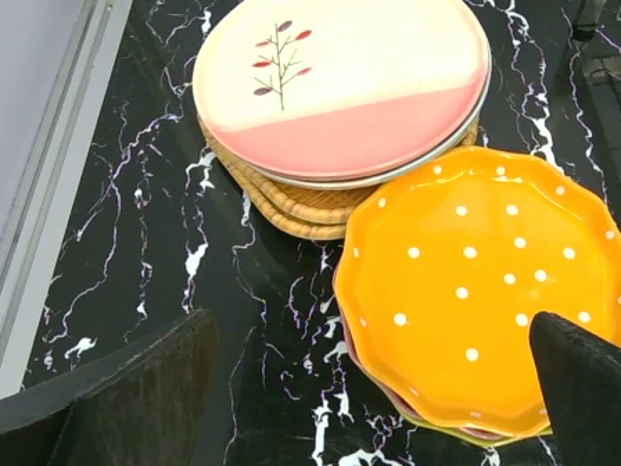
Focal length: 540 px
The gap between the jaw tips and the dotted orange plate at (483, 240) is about 0.234 m.
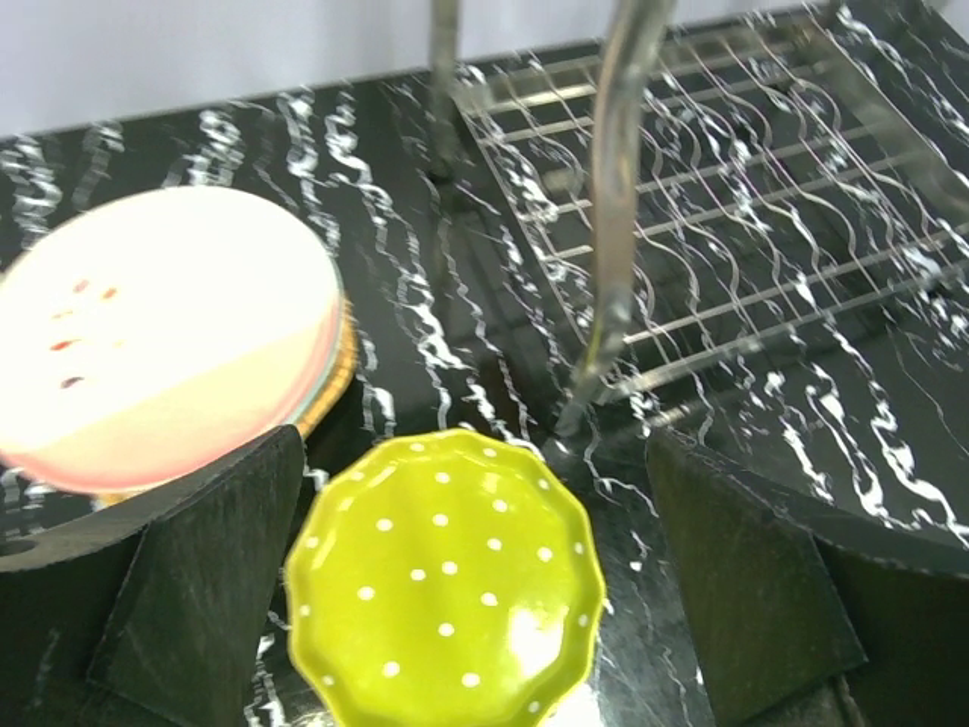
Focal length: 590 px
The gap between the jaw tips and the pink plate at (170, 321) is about 0.282 m.
